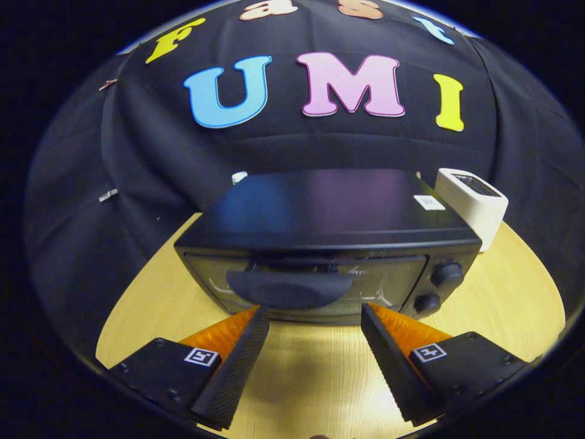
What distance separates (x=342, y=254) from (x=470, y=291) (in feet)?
1.023

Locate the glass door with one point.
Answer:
(390, 282)

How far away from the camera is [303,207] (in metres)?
0.226

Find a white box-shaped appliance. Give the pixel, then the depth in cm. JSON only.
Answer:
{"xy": [471, 203], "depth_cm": 29.5}

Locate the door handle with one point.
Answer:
(290, 288)

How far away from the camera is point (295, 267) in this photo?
174mm

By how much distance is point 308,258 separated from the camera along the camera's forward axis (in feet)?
0.550

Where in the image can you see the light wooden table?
[505, 299]

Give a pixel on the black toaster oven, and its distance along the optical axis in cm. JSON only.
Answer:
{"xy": [328, 210], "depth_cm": 21.5}

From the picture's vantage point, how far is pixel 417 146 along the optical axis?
2.032 feet

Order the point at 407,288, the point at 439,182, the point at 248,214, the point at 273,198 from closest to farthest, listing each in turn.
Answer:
1. the point at 407,288
2. the point at 248,214
3. the point at 273,198
4. the point at 439,182

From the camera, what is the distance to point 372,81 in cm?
50.3

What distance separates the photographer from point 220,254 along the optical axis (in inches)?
7.32

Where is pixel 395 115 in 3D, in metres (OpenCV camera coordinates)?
(0.360, -0.448, 0.568)

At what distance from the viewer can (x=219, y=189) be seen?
78.3 cm

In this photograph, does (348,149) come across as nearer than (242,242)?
No

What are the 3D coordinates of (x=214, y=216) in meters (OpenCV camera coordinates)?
(-0.099, -0.005, 0.240)

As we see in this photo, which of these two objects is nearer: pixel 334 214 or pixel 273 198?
pixel 334 214

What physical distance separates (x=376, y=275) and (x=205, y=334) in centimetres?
15.4

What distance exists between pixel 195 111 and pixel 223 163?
0.284 m

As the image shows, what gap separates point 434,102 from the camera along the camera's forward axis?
1.636 ft

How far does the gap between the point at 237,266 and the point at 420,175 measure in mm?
808
